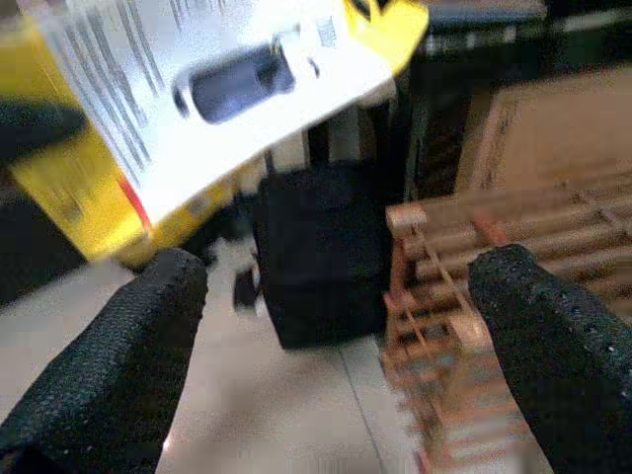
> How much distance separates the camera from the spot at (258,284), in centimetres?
Approximately 101.7 cm.
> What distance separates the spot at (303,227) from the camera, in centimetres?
Approximately 88.0 cm.
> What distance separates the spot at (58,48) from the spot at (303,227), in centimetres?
Approximately 74.3 cm.
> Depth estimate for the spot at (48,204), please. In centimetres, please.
Approximately 16.1 cm.
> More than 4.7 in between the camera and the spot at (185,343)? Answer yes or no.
No.
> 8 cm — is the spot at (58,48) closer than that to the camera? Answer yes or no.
No.
